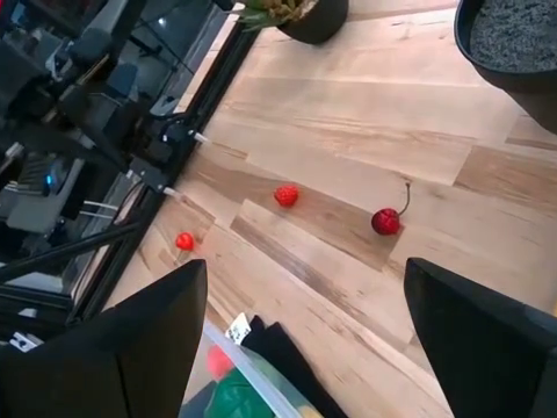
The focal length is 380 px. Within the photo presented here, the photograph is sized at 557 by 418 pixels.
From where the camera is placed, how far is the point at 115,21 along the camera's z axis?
39.60 inches

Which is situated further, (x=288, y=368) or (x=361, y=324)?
(x=288, y=368)

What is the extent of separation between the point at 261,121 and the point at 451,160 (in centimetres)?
29.2

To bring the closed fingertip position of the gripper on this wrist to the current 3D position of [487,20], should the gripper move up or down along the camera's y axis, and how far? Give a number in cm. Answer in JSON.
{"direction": "up", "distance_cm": 13.6}

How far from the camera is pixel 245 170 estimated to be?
0.510 metres

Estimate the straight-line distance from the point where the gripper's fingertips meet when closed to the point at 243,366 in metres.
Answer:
0.175

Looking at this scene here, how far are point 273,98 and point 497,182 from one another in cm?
33.9

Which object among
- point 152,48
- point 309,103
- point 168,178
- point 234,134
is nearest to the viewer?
point 309,103

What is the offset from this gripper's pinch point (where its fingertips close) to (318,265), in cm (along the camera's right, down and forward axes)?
(2.8, 3.4, 24.6)

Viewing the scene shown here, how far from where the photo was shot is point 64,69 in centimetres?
37.2

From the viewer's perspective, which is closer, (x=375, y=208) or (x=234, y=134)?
(x=375, y=208)

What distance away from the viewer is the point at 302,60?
521 mm

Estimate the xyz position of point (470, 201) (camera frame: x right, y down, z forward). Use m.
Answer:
(0.143, -0.006, 0.281)

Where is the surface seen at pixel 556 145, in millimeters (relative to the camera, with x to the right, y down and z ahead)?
(189, -43, 256)

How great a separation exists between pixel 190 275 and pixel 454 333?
0.062m

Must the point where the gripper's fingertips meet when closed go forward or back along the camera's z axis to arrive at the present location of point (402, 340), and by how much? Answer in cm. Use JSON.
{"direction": "forward", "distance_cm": 16.4}

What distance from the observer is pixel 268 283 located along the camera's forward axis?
1.282ft

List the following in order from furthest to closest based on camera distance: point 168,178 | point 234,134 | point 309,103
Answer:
point 168,178 → point 234,134 → point 309,103

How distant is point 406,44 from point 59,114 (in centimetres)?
35.9

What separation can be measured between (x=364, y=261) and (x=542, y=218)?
0.131 meters

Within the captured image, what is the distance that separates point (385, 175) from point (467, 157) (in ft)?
0.230

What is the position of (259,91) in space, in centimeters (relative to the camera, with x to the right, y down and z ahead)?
(-2.9, -17.8, 56.8)

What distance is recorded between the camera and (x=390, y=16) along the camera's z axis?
430mm

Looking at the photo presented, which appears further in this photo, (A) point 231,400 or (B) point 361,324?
(B) point 361,324

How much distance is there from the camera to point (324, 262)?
13.85 inches

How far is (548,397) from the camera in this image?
2.28 inches

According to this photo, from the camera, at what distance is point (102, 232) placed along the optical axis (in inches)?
24.29
